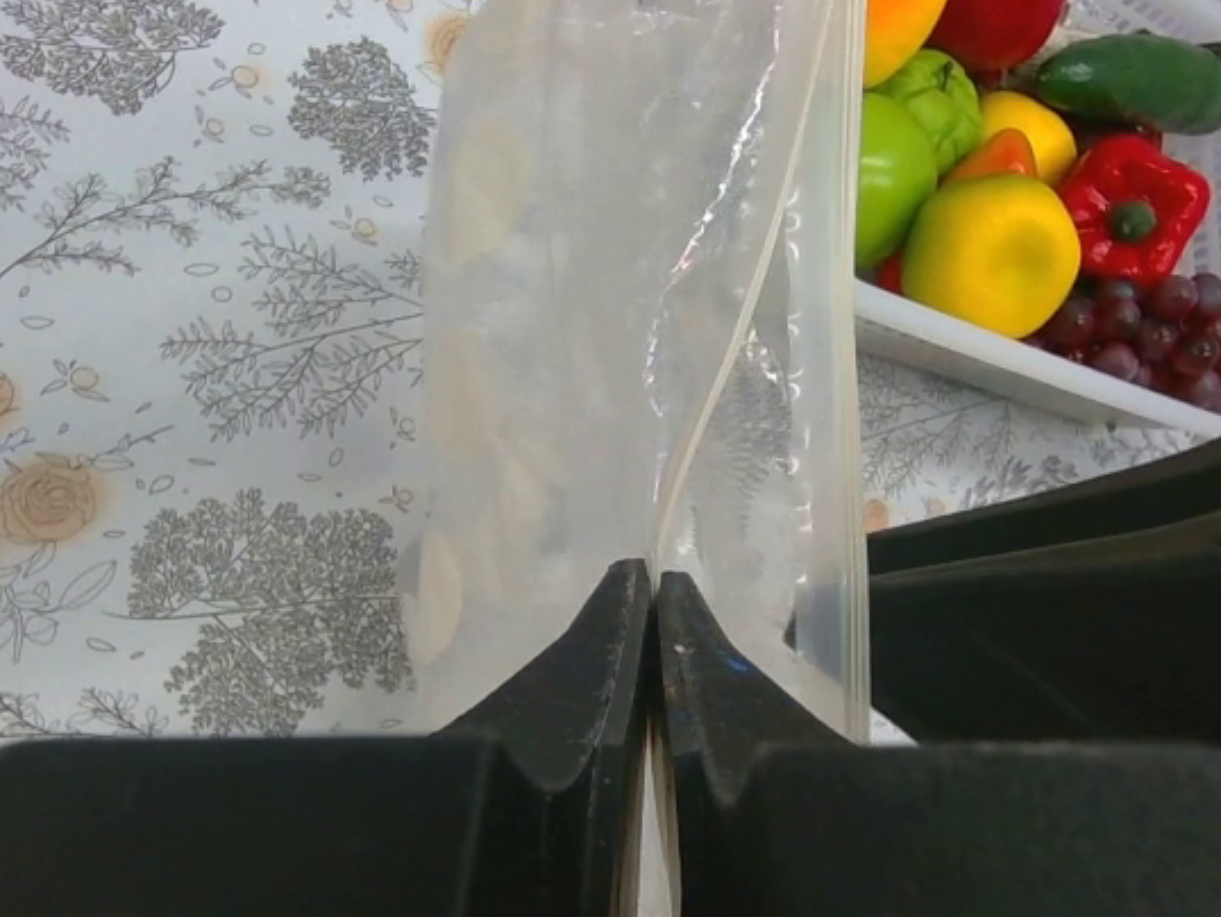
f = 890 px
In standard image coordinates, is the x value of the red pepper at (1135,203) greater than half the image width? yes
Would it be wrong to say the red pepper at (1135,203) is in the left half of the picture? yes
